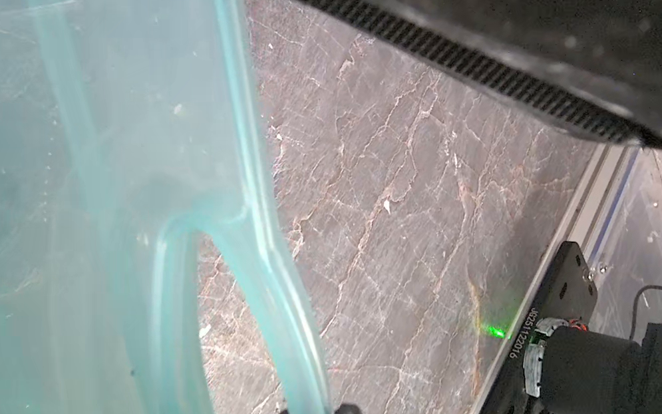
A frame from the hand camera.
Comparing how far the spot at pixel (x=360, y=80) and the spot at pixel (x=268, y=101) are from the camera, the nearer is the spot at pixel (x=268, y=101).
The distance from the spot at pixel (x=454, y=236) to the spot at pixel (x=360, y=80) is 0.12 m.
The picture puts the spot at pixel (x=421, y=297) at a depth of 0.28 m.
